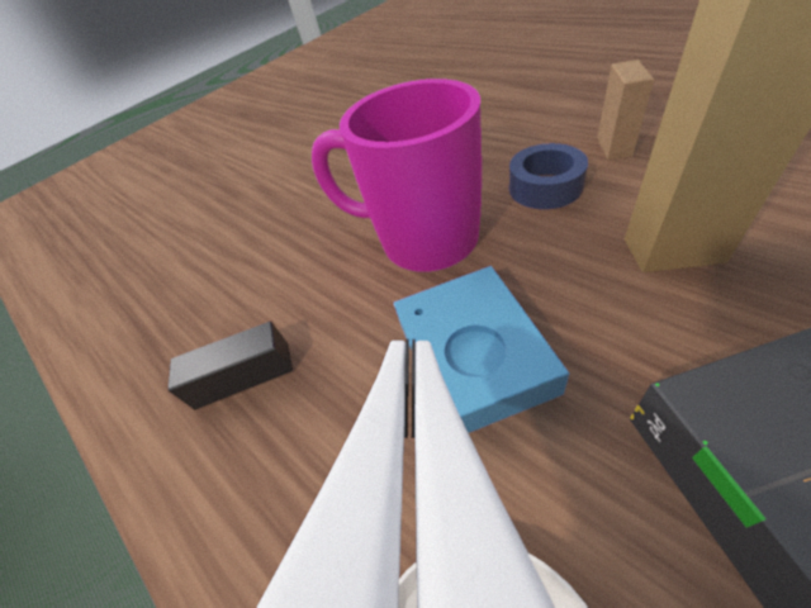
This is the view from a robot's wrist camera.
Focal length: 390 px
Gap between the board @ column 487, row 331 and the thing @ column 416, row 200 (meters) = 0.026
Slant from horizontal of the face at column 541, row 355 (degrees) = 0
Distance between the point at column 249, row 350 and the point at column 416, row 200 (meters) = 0.111
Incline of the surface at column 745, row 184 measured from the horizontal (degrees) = 90
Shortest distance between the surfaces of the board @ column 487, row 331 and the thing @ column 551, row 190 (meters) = 0.076
